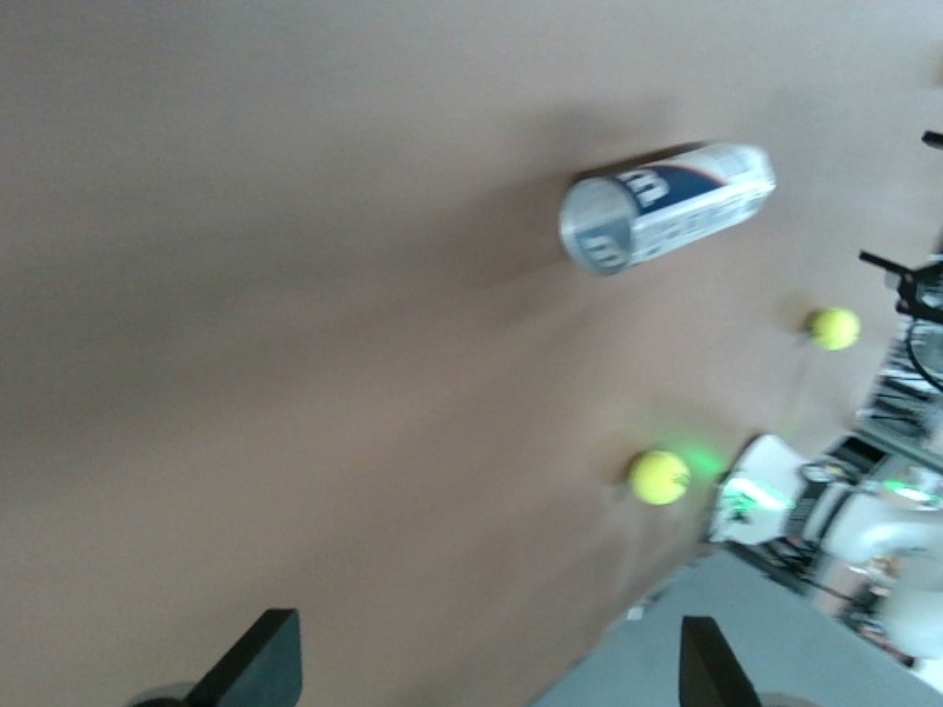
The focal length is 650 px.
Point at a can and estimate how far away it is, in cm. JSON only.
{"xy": [628, 217], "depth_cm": 48.6}
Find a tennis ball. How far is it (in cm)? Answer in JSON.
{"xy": [657, 479], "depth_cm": 78.2}
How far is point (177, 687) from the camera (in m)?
0.457
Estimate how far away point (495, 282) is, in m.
0.502
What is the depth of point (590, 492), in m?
0.771
